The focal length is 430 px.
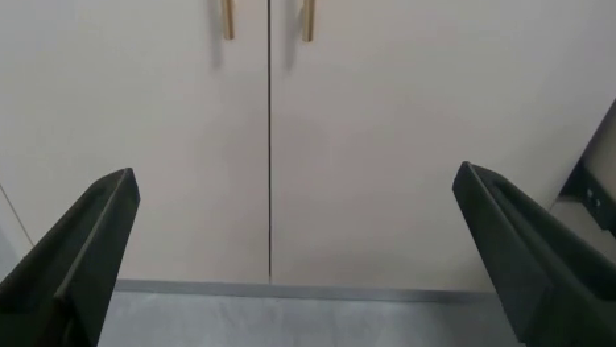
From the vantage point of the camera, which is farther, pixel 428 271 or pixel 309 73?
pixel 428 271

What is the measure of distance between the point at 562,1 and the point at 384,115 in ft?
0.633

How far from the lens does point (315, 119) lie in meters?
0.509

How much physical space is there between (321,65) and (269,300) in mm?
471

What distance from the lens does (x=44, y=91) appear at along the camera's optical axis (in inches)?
18.70

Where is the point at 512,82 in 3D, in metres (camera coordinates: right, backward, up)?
(0.217, -0.489, 0.097)

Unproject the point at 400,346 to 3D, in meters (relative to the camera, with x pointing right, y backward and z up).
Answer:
(0.157, -0.737, -0.295)

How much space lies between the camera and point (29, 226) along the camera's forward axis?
0.609 meters

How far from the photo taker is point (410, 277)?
0.701m

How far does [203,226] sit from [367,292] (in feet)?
1.082

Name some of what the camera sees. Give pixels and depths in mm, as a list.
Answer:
- double cabinet doors (268, 114): 504 mm

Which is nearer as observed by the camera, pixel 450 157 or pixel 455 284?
pixel 450 157

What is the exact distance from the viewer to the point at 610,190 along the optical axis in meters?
0.541

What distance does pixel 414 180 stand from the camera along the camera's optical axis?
573mm

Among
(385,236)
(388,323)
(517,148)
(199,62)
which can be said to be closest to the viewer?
(199,62)

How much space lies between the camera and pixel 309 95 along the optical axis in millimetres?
490

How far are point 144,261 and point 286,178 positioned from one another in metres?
0.289

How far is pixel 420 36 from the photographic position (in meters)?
0.452
